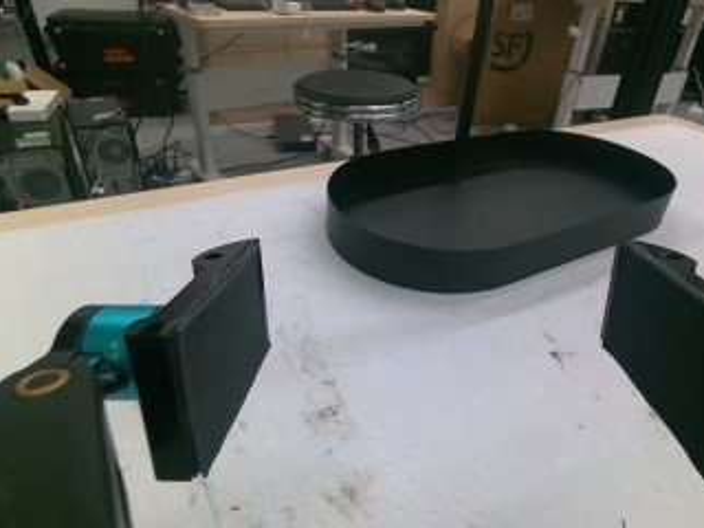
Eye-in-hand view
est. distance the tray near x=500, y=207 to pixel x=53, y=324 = 30.0 cm.
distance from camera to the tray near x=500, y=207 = 36.7 cm.
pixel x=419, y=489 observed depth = 16.9 cm.
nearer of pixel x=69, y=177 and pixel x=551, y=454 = Pixel x=551, y=454.
